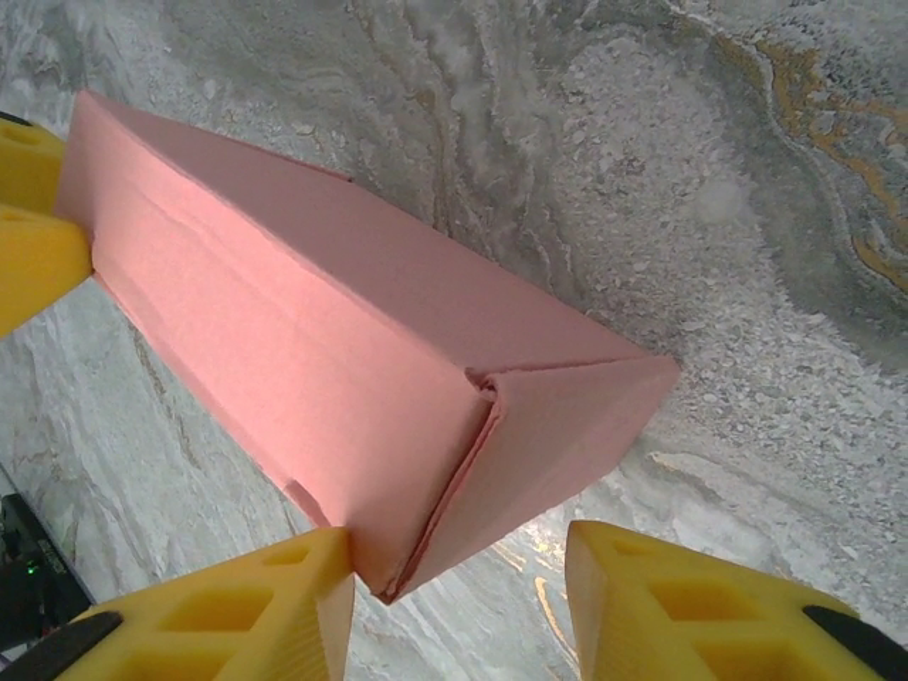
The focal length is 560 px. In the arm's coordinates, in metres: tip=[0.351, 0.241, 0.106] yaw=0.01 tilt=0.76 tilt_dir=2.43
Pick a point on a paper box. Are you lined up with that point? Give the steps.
Paper box: pixel (420, 396)
Where the gripper would land, going straight down: (462, 550)
Offset right in the picture ~ 0.004 m
Offset up in the picture ~ 0.027 m
Picture right, in the arm's axes = (cos(yaw), sin(yaw)) = (cos(0.01), sin(0.01)) = (1.000, 0.010)
Picture up, in the arm's axes = (-sin(yaw), cos(yaw)) = (-0.010, 1.000)
Move = offset right * picture right + offset up * picture up = 0.004 * (1.000, 0.010) + 0.027 * (-0.010, 1.000) = (0.004, 0.027) m
Target = tip + move = (0.351, 0.241) + (0.004, 0.027) = (0.355, 0.268) m
Length of the move = sqrt(0.004**2 + 0.027**2) = 0.027 m
Lined up (within 0.02 m)? 0.027 >= 0.02, so no
